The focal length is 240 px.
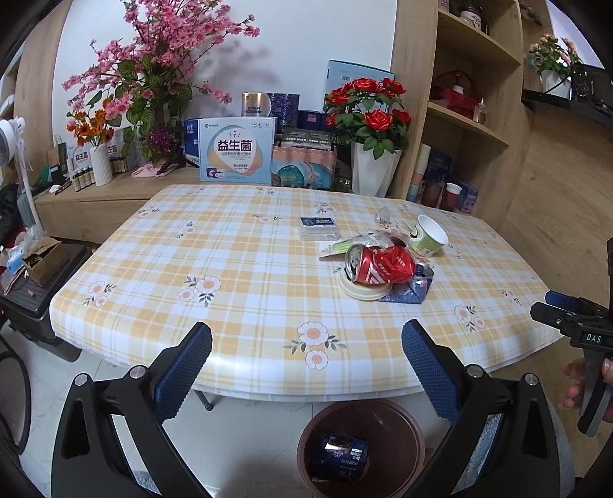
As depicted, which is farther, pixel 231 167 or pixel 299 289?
pixel 231 167

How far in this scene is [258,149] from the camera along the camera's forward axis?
72.4cm

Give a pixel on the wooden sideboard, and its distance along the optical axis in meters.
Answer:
(114,191), 0.715 meters

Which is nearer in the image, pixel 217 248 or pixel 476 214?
pixel 217 248

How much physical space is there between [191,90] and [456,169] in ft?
4.203

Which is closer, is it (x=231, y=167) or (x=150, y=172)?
(x=231, y=167)

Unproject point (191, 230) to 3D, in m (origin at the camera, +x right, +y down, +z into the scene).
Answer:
(-0.238, -0.051, 0.454)

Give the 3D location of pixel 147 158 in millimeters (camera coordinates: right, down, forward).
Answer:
(-709, -434, 821)

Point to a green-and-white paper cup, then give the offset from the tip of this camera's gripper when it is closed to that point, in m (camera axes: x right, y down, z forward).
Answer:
(428,236), offset (0.247, -0.071, 0.293)

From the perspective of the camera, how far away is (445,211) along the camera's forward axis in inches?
29.55

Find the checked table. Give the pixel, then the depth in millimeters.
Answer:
[229,268], 372 millimeters

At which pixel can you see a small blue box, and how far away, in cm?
[317, 226], 46.1 cm

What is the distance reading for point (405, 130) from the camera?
2.004 ft

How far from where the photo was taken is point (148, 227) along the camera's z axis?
445mm

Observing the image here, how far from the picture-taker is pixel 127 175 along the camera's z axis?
855 mm

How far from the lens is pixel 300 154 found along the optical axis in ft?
2.199

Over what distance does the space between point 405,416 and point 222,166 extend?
0.910 metres

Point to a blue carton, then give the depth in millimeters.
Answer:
(339, 456), 469 millimeters

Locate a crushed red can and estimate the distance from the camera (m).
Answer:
(377, 264), 0.314 m

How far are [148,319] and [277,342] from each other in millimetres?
183

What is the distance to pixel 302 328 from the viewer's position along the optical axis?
0.294 meters

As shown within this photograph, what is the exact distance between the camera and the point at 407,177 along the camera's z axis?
2.265 ft

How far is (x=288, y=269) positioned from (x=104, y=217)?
91.3 cm
